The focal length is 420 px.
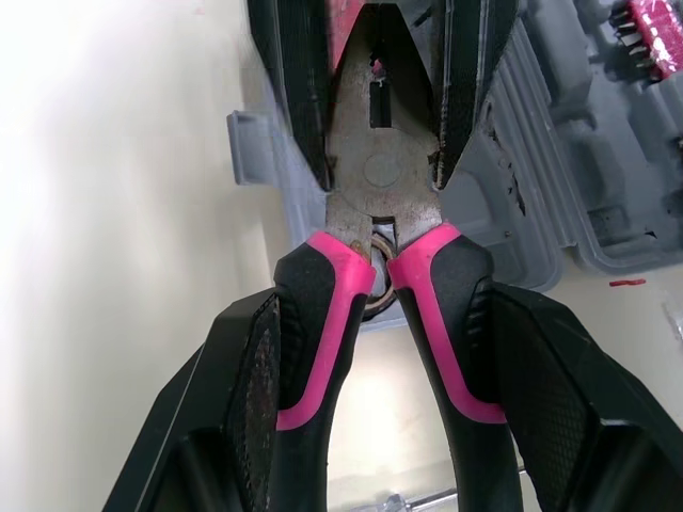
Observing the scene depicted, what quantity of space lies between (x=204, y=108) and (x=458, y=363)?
0.686ft

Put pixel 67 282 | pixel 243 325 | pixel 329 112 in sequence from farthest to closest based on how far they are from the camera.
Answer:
pixel 67 282 > pixel 329 112 > pixel 243 325

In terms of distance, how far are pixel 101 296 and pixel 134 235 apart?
3.6cm

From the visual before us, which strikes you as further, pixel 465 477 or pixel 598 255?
pixel 598 255

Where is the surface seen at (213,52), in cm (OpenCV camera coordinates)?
(-7.6, -11.6, 24.2)

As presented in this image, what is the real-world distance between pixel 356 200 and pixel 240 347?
0.136ft

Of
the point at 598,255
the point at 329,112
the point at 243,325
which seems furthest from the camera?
the point at 598,255

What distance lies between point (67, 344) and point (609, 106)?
0.297m

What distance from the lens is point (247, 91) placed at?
0.752 ft

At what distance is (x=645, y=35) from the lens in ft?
0.666

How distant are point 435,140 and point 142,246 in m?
0.183

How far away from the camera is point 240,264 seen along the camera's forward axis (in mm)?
211

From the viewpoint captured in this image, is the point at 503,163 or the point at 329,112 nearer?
the point at 329,112

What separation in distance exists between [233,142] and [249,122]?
0.013 m

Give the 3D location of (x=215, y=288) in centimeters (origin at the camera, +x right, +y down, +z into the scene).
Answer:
(-6.6, 1.7, 21.2)

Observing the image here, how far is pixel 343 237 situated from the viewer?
0.302 ft

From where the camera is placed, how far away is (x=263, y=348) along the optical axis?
3.12 inches

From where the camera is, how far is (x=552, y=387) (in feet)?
0.216

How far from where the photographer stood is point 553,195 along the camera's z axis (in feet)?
0.604

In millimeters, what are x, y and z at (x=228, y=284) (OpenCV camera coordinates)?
(-58, 15, 210)

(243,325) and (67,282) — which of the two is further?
(67,282)

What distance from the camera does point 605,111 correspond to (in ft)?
0.651

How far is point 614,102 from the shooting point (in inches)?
7.82
